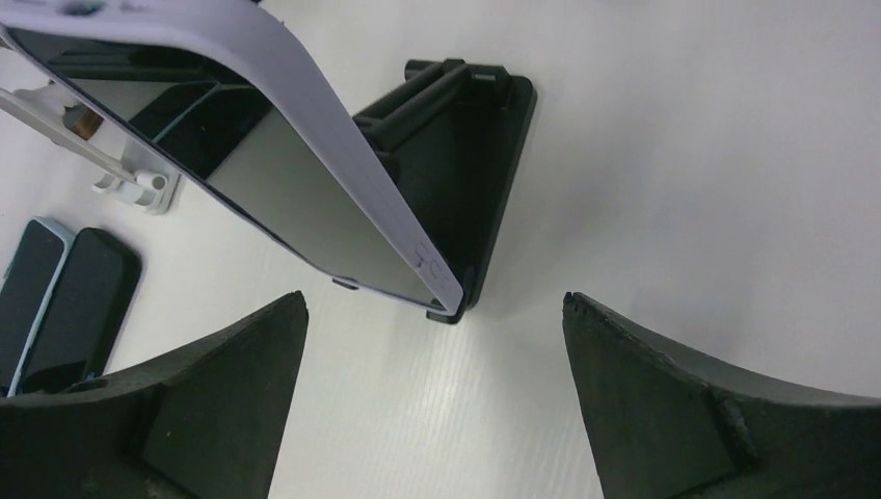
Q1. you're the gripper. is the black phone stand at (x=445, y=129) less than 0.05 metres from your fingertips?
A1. no

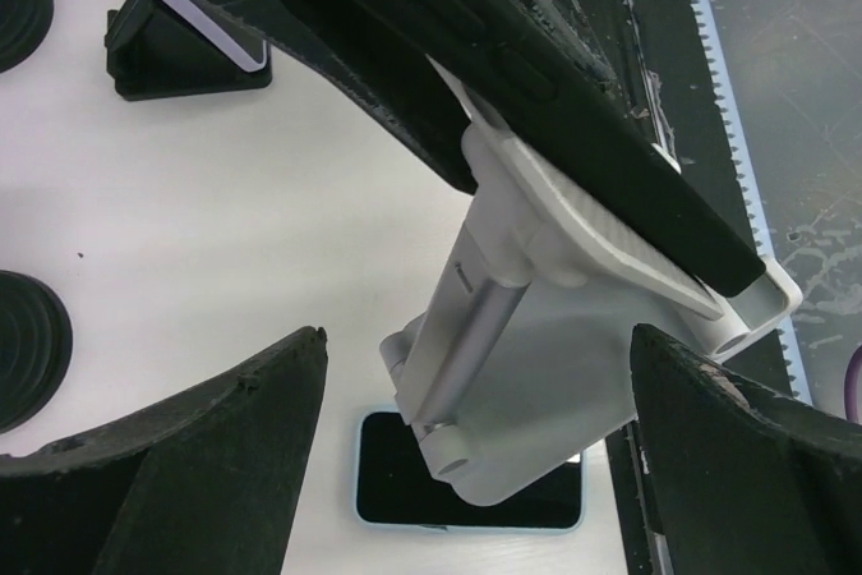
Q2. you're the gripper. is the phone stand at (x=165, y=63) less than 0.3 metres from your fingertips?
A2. no

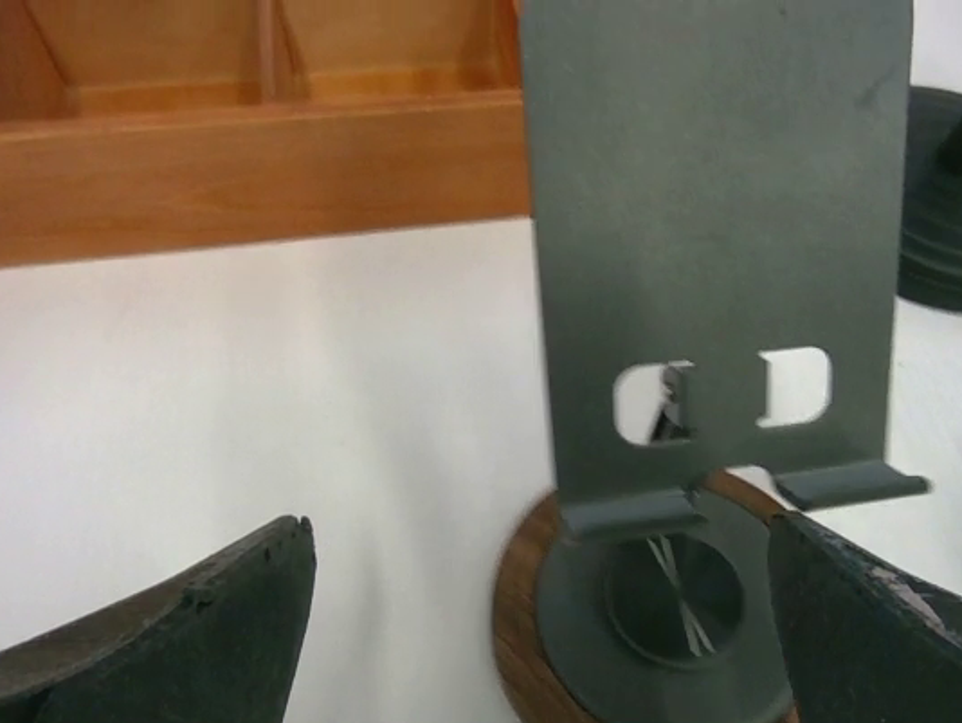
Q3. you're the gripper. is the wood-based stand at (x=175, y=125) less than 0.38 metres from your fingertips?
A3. yes

